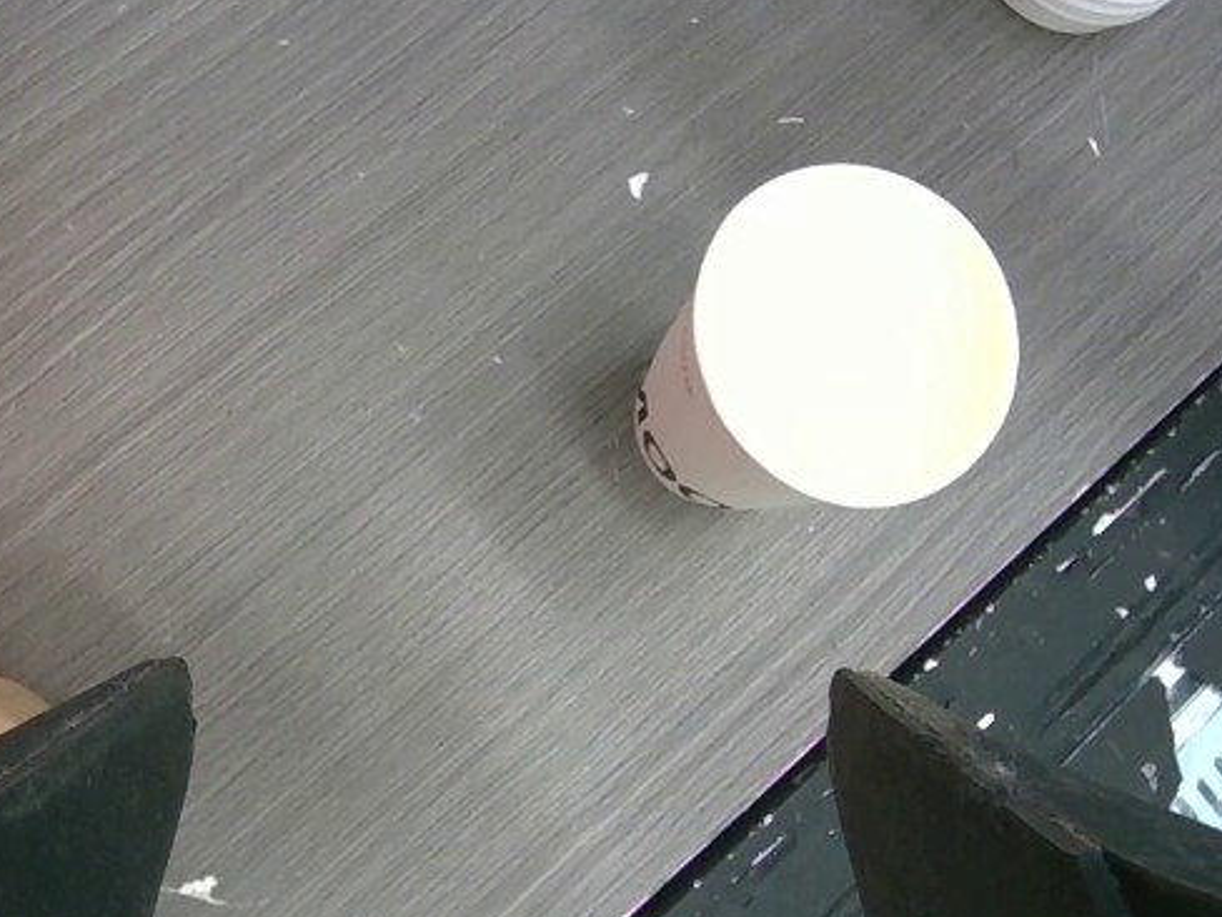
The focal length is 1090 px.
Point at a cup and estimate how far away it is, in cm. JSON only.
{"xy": [825, 397], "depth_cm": 27.1}
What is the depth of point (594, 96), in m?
0.385
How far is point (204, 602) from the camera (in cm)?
34.9
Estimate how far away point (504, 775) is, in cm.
35.9
